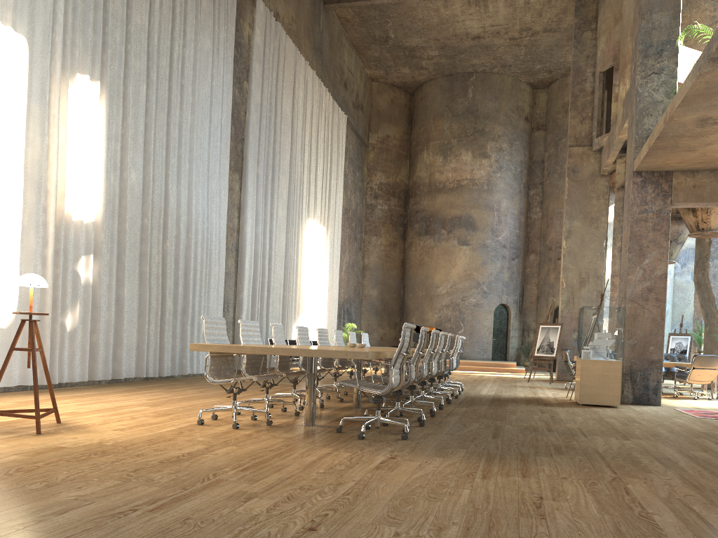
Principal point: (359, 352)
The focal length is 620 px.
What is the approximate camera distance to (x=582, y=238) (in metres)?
16.9

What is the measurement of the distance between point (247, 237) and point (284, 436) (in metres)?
9.58

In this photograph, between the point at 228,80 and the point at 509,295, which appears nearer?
the point at 228,80

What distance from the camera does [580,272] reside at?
55.6 ft

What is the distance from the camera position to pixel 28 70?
7700mm

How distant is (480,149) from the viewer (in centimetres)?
2402

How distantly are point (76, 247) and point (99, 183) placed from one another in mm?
1128

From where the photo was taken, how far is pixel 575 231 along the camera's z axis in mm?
16990

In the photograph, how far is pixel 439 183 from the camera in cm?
2452

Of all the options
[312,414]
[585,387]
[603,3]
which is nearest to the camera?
[312,414]

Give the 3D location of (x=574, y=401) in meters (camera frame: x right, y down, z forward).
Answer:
(3.59, 0.83, 10.27)

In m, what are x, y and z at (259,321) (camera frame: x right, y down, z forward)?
(-2.42, -0.74, 15.05)

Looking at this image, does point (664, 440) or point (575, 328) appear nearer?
point (664, 440)

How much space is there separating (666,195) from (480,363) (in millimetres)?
12178

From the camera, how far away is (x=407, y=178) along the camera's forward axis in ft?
86.9

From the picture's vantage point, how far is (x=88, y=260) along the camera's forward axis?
8926 mm

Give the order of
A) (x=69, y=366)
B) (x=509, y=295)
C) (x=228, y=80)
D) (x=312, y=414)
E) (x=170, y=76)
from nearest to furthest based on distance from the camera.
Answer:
1. (x=312, y=414)
2. (x=69, y=366)
3. (x=170, y=76)
4. (x=228, y=80)
5. (x=509, y=295)

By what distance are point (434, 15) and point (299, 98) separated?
6482 millimetres

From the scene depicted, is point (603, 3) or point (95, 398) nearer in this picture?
point (95, 398)

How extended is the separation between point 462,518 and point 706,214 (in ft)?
44.6

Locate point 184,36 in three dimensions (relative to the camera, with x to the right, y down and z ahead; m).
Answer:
(-3.17, -5.73, 11.16)

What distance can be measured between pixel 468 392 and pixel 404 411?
5.07 meters

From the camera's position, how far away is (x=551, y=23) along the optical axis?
66.3 feet
